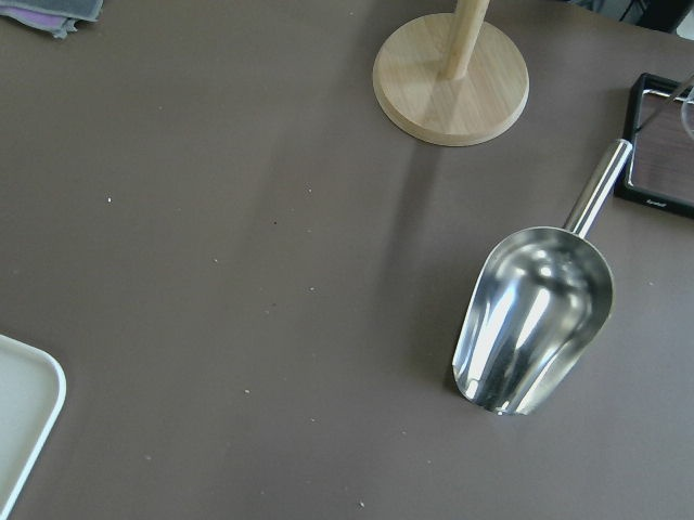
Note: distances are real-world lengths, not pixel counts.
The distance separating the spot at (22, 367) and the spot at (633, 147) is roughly 553 mm.
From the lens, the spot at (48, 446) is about 374 mm away.
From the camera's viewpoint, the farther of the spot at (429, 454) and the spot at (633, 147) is the spot at (633, 147).
